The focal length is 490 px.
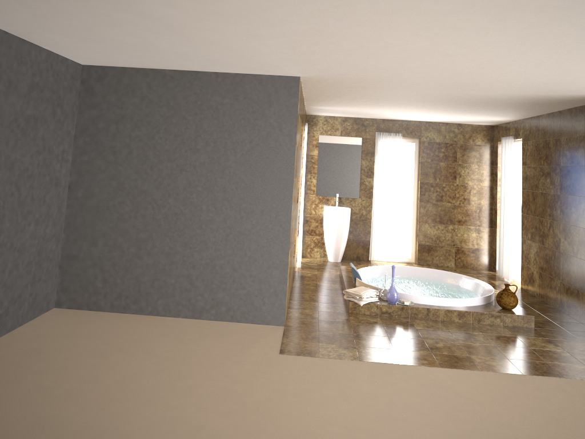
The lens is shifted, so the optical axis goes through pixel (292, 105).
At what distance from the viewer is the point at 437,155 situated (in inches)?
345

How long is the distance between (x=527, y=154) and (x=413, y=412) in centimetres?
503

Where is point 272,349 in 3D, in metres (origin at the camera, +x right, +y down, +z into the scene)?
(-0.17, 2.09, 4.24)

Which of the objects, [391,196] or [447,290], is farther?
[391,196]

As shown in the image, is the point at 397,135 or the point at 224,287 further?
the point at 397,135

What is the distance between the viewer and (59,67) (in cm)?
481

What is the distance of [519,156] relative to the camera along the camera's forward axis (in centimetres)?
837

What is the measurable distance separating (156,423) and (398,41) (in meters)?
2.89

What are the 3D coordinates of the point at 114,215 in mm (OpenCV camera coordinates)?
(-1826, 1121, 5066)

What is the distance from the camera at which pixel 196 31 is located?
141 inches

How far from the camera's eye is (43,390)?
3272 millimetres

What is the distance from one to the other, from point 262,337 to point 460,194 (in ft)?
17.3

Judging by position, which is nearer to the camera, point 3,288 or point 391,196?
point 3,288

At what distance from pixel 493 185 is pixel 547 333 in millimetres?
3684

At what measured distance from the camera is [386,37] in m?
3.43

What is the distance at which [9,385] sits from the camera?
10.8ft

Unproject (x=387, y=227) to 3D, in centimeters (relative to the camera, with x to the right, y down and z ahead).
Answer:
(166, 212, 861)

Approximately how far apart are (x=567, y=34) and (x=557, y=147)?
12.7 feet

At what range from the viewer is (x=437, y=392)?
361cm

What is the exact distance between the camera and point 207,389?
3.43 metres

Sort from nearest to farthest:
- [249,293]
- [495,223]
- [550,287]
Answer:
[249,293], [550,287], [495,223]

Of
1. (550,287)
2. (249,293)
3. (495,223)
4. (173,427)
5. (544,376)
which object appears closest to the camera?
(173,427)

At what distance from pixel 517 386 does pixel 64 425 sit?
3.21 metres
